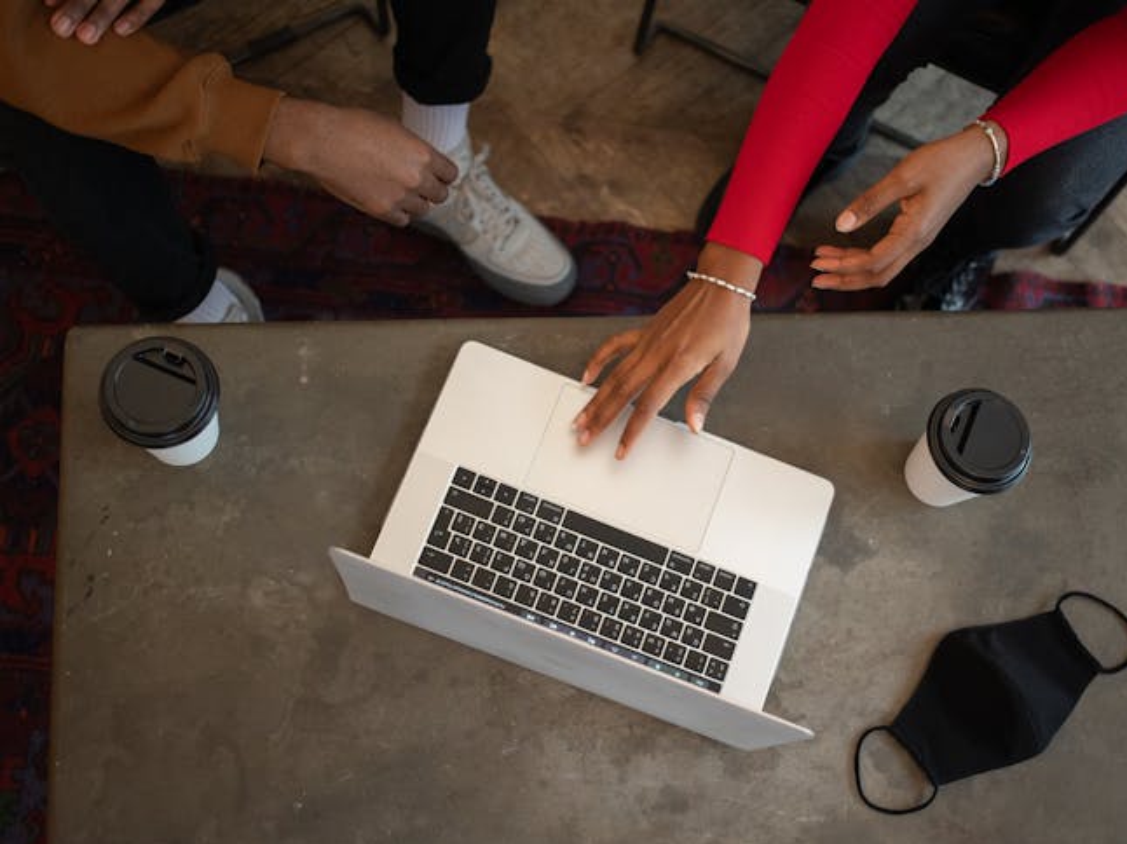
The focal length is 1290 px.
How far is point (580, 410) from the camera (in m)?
1.098
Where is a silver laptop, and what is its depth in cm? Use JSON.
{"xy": [599, 551], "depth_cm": 107.0}
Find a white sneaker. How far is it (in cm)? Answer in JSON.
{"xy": [499, 234], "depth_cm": 170.3}
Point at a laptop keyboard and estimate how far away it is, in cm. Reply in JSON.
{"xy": [585, 579], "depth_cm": 106.6}
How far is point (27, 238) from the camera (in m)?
1.722
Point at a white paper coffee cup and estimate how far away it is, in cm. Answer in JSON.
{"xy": [163, 400], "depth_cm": 101.0}
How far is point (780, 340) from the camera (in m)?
1.149
